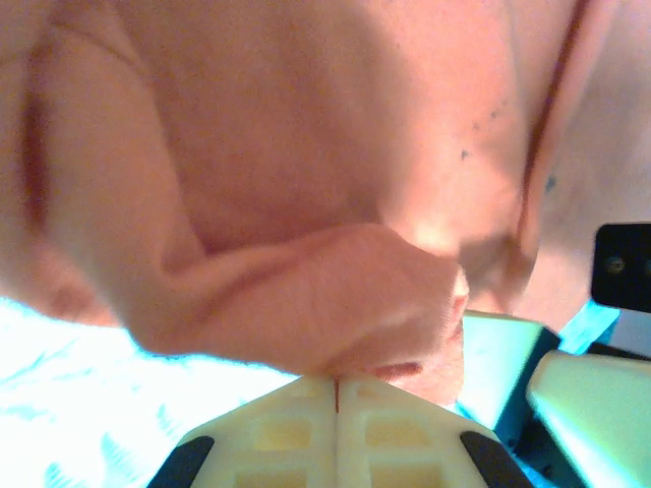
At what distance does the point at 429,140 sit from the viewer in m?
0.14

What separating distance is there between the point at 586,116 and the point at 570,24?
64 mm

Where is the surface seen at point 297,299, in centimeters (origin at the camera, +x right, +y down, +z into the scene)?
(-0.8, 1.4, 10.1)

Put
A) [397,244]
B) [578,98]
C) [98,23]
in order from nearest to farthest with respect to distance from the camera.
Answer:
[98,23] → [397,244] → [578,98]

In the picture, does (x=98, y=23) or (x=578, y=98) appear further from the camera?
(x=578, y=98)

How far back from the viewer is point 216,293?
99mm

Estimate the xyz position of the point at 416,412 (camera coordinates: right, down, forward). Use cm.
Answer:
(1.6, 3.0, 7.0)

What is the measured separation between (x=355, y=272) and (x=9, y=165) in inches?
3.17

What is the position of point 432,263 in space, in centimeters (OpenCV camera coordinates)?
(3.0, 0.6, 11.5)

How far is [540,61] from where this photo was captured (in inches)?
5.90

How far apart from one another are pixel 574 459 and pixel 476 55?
130 mm

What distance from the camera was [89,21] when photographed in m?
0.07

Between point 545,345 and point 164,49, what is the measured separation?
19.9cm

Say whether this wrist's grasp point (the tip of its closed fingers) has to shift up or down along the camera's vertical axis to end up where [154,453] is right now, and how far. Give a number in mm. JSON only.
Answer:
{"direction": "down", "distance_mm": 53}

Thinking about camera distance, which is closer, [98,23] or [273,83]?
[98,23]

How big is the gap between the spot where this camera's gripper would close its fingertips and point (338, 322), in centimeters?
1.6

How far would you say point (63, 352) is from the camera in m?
0.11

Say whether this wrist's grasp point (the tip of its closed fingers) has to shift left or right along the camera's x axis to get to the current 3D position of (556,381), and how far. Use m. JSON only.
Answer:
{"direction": "right", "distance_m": 0.065}

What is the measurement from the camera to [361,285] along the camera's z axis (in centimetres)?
10.7

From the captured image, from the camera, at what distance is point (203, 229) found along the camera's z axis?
0.368ft

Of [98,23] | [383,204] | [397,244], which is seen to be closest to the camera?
[98,23]

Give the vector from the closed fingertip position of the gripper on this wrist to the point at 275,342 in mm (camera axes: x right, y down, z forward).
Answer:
(-15, -11, 2)

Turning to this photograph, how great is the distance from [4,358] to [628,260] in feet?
0.80

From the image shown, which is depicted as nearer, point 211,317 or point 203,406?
point 211,317

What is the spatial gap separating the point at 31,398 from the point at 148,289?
62mm

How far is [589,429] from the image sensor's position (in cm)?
10.8

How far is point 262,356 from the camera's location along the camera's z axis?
3.77 inches
